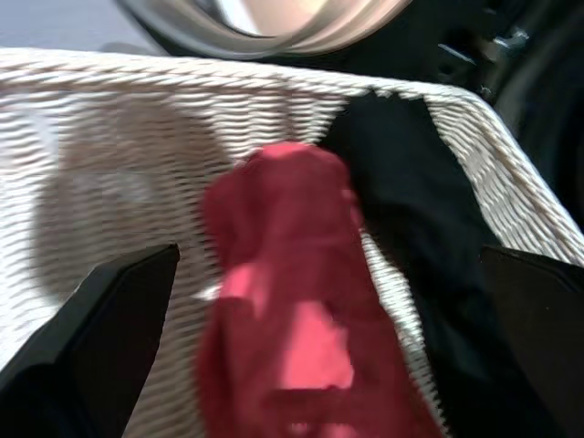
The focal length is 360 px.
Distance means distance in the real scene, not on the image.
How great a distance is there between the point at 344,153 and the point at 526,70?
170 mm

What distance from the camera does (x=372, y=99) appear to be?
236mm

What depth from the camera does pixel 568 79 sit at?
26.0cm

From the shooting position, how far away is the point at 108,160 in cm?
18.9

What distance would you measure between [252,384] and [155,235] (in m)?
0.098

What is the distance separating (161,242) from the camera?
0.661 ft

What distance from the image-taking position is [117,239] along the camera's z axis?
19.3 cm

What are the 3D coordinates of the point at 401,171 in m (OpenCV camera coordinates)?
(0.074, -0.035, 0.237)

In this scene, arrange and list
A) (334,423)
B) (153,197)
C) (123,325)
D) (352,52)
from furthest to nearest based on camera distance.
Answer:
1. (352,52)
2. (153,197)
3. (334,423)
4. (123,325)

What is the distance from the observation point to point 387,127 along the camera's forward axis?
0.243 meters

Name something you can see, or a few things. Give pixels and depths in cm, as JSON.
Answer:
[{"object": "black garment", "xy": [411, 210], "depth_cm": 22.9}]

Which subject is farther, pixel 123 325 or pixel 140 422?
pixel 140 422

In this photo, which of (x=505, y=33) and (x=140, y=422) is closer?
(x=140, y=422)

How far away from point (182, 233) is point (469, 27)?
0.793 feet

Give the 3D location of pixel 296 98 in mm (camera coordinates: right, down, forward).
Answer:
(4, -74, 210)

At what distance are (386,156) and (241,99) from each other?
0.104m

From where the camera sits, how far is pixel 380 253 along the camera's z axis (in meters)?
0.245

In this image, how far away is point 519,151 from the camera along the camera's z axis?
0.966 feet
